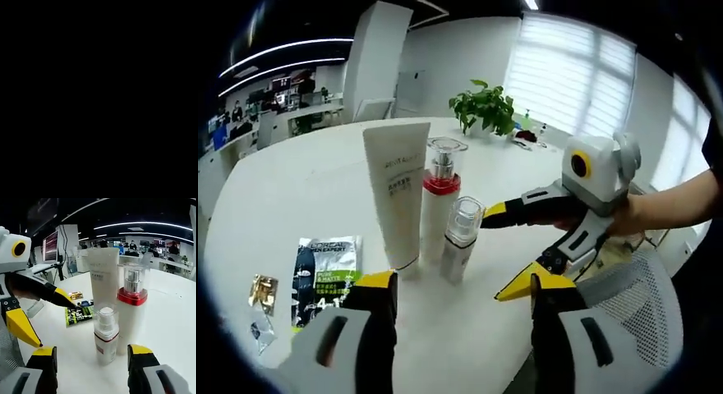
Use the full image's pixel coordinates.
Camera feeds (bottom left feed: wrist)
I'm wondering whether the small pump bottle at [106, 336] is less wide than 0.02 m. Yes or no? No.
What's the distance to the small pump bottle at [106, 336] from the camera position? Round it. 0.12 m.
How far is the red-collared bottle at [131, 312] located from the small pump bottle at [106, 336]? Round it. 0.04 m.
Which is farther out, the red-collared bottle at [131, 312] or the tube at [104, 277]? The tube.
